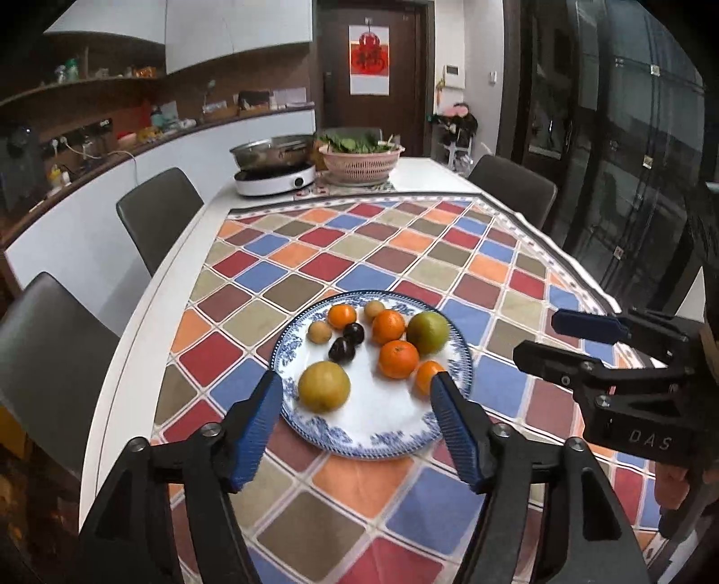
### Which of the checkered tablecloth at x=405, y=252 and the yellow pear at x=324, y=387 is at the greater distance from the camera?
the checkered tablecloth

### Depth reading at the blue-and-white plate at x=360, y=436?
0.229 m

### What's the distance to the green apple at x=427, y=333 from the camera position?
0.279 m

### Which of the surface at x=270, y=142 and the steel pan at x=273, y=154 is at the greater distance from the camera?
the surface at x=270, y=142

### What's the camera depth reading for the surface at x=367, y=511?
0.185 m

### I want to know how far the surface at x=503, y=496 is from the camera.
0.051 m

